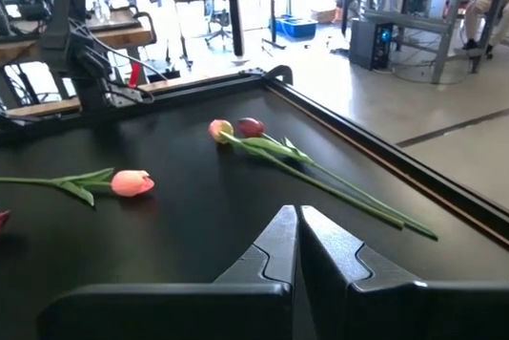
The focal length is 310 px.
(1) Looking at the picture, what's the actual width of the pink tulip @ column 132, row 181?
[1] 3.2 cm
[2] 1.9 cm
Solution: 1
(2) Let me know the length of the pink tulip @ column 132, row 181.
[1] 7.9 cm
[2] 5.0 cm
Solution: 2
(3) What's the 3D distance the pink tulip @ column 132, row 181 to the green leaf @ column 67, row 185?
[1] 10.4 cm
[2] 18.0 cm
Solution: 1
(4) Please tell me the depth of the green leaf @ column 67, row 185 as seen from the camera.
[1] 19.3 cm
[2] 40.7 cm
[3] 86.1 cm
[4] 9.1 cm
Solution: 2
